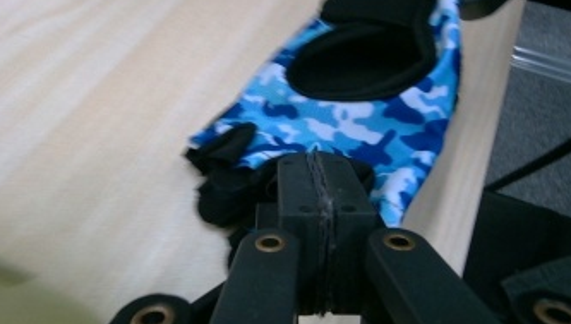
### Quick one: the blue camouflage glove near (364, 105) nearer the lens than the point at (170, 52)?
Yes

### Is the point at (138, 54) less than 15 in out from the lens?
Yes

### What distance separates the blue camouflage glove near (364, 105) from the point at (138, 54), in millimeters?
134 mm

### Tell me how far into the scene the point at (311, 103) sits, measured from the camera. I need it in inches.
It's about 5.7 in away.

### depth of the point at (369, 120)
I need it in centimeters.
Somewhere near 13.4 cm.

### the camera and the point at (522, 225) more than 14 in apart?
No

